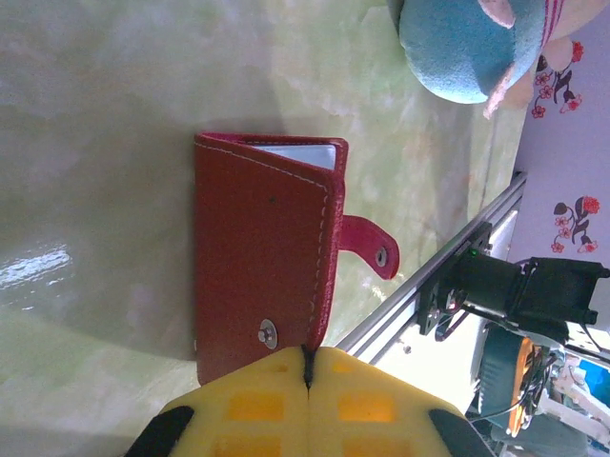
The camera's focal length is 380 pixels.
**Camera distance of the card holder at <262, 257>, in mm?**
110

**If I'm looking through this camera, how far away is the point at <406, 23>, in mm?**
206

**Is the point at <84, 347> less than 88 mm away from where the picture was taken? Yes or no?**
No.

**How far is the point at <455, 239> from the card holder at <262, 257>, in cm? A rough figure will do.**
37

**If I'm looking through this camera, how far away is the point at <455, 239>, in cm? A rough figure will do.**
43

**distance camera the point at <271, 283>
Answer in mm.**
109

